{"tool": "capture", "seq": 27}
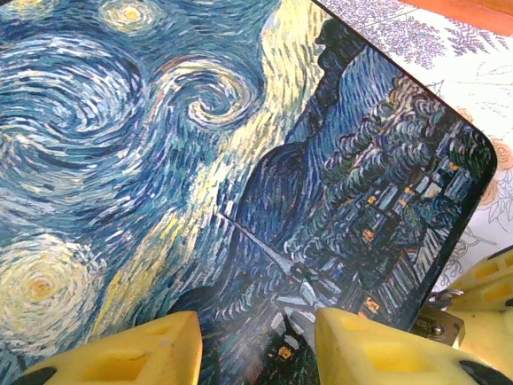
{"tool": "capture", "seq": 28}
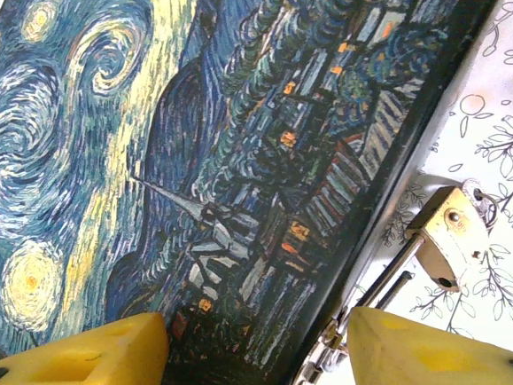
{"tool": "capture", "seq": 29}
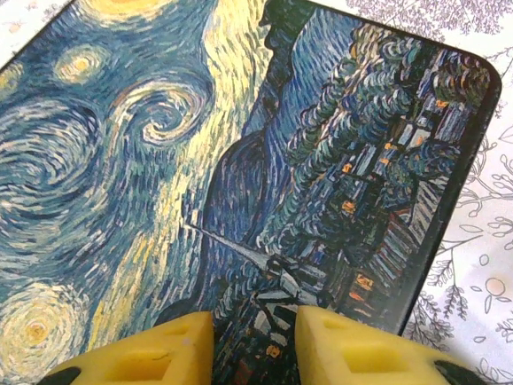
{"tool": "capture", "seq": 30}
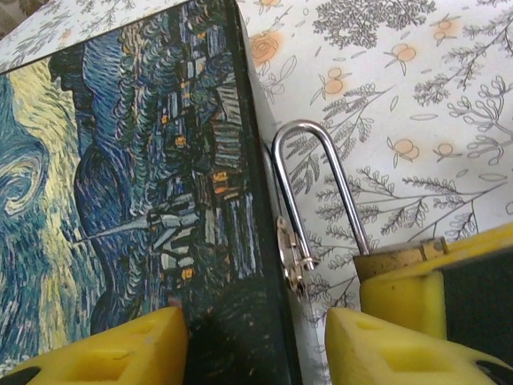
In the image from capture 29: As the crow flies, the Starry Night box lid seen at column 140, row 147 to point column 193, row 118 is 2.2 cm.
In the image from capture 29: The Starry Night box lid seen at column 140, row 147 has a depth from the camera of 12.3 cm.
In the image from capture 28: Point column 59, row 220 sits 11.7 cm from the camera.
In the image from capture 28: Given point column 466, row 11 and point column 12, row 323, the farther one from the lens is point column 12, row 323.
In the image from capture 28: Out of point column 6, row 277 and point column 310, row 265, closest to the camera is point column 310, row 265.
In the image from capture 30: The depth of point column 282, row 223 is 11.0 cm.
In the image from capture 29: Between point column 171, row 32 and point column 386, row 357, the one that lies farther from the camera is point column 171, row 32.
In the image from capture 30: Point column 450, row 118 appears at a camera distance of 19.0 cm.
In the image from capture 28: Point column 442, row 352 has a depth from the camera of 7.1 cm.
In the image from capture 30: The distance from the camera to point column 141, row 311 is 10.3 cm.
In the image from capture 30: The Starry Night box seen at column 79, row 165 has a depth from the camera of 13.3 cm.
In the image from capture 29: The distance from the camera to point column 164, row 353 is 7.0 cm.
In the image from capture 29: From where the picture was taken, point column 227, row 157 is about 11.9 cm away.
